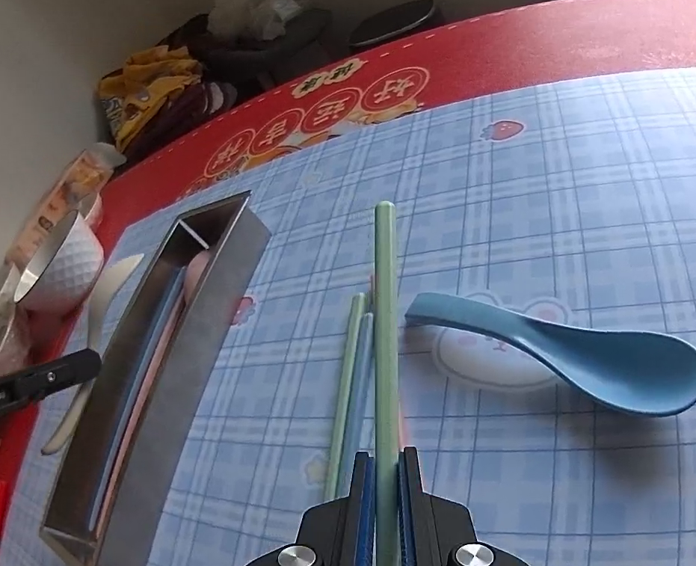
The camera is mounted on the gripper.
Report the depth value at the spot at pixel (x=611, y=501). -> 135 mm
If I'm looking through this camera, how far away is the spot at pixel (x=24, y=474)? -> 378 mm
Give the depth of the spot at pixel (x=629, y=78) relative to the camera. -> 273 mm
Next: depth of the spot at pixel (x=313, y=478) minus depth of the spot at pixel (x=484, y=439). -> 30 mm
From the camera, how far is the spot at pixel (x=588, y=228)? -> 215 mm
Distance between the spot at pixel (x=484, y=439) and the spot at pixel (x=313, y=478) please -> 85 mm
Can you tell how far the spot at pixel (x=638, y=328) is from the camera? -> 170 mm
